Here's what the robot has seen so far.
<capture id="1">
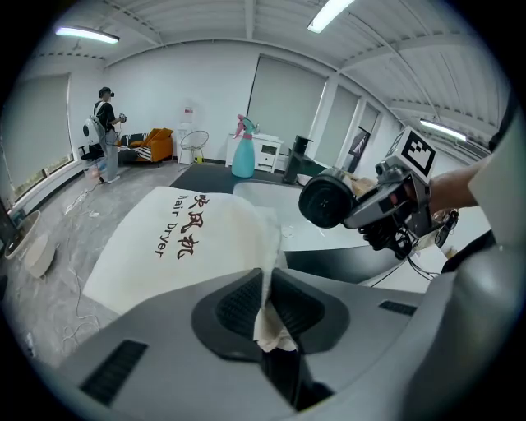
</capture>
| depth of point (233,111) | 2.07 meters. |
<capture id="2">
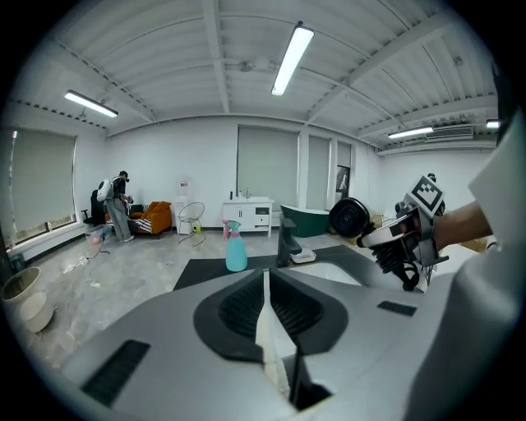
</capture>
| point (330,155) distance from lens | 3.01 meters. |
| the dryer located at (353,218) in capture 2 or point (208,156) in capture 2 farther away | Point (208,156) in capture 2. |
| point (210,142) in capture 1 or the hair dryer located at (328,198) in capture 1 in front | The hair dryer located at (328,198) in capture 1. |
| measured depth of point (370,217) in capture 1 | 0.14 meters. |
